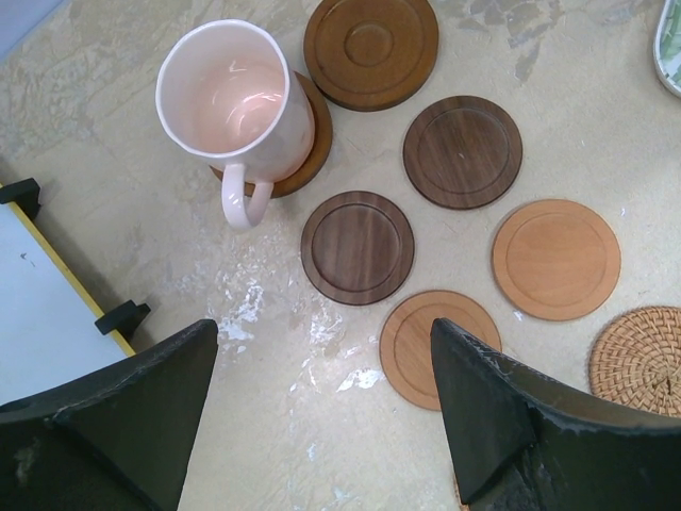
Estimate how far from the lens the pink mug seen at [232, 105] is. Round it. 33 centimeters
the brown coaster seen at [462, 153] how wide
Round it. 9 centimeters
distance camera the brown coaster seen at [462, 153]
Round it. 32 centimeters
